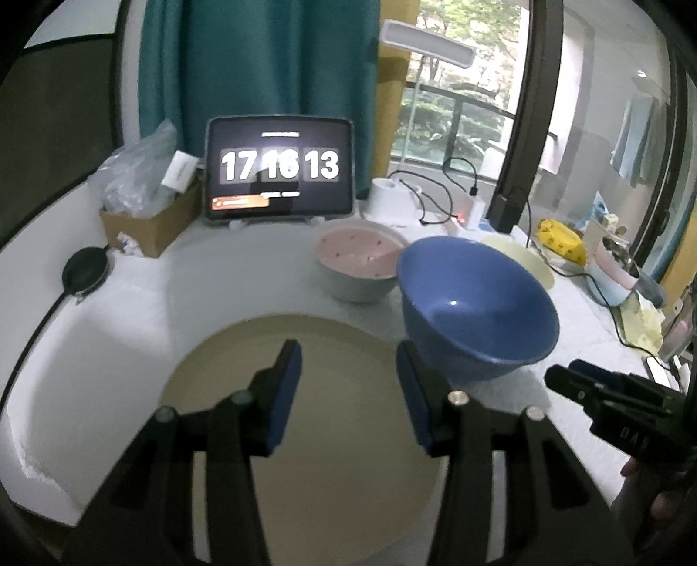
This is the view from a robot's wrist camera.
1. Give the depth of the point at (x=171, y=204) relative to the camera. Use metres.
Approx. 0.30 m
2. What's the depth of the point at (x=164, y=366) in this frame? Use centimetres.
Approx. 20 cm
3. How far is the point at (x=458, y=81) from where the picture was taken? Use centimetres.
Approx. 134 cm
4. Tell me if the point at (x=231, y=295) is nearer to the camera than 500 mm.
Yes
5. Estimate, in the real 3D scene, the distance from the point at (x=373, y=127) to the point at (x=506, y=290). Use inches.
Approx. 13 in
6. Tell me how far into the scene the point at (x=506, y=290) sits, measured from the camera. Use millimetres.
Approx. 260 mm
